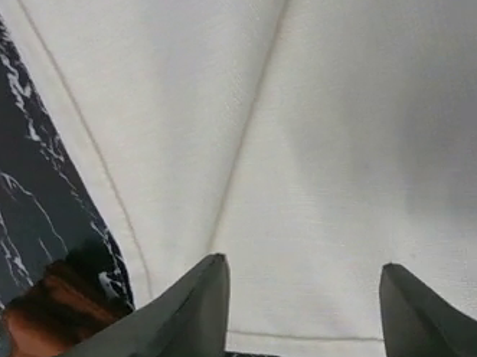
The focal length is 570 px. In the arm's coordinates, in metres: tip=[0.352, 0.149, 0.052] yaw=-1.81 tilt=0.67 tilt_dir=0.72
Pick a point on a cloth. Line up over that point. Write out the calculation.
Cloth: at (464, 65)
Going straight down, the gripper lands at: (365, 212)
Offset right in the picture ≈ 0.026 m
Offset up in the picture ≈ 0.052 m
Picture right, in the arm's axes = (cos(yaw), sin(yaw)) = (cos(-1.81), sin(-1.81)) = (-0.237, -0.972)
Picture up, in the arm's axes = (-sin(yaw), cos(yaw)) = (0.972, -0.237)
Move = offset right · picture right + offset up · picture up = 0.026 · (-0.237, -0.972) + 0.052 · (0.972, -0.237) = (0.044, -0.038) m
Target = tip + move = (0.352, 0.149) + (0.044, -0.038) = (0.396, 0.111) m
Length of the move = √(0.044² + (-0.038)²) = 0.058 m
Lined up to begin with (within 0.02 m)? 0.058 ≥ 0.02, so no
